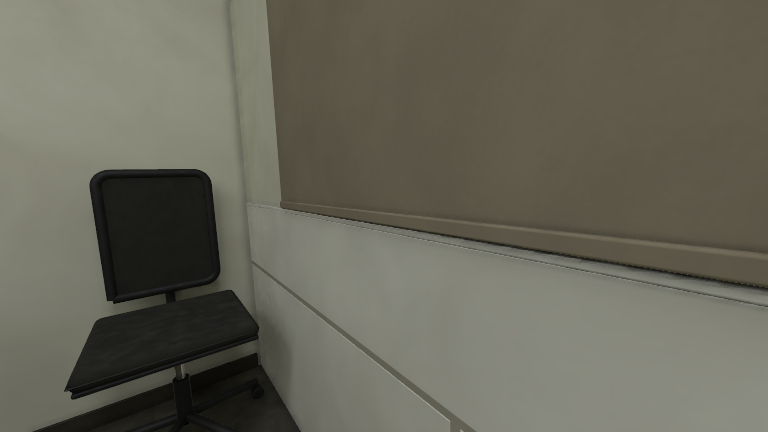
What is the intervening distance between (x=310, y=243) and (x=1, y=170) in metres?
1.105

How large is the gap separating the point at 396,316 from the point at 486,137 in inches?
14.63

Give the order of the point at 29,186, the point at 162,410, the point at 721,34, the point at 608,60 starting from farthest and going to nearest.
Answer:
the point at 162,410
the point at 29,186
the point at 608,60
the point at 721,34

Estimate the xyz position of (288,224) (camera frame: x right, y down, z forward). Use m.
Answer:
(-0.325, 0.029, 1.023)

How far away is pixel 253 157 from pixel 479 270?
1183mm

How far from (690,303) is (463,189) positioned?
246 millimetres

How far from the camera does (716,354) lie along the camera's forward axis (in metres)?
0.241

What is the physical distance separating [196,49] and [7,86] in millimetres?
613

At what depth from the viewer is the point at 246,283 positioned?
151.2cm

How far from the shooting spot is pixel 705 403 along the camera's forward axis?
24.9cm

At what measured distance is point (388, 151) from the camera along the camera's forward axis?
54.0 centimetres

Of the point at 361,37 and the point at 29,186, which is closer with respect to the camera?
the point at 361,37

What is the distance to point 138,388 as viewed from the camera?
128.1 cm

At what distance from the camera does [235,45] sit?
136.2 cm

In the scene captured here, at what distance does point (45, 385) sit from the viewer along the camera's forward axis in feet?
3.653

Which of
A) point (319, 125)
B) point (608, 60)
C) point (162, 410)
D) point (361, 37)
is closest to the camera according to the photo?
point (608, 60)

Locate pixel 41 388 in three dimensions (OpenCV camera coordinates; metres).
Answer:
(-1.262, 0.636, 1.108)

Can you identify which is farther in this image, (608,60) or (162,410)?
(162,410)

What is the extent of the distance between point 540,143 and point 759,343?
0.754ft

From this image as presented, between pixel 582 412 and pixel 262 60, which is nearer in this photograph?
pixel 582 412

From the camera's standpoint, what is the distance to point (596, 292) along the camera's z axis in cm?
30.5

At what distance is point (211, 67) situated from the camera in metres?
1.352

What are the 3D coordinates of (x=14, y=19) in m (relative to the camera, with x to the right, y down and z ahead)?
(-1.235, -0.657, 1.005)
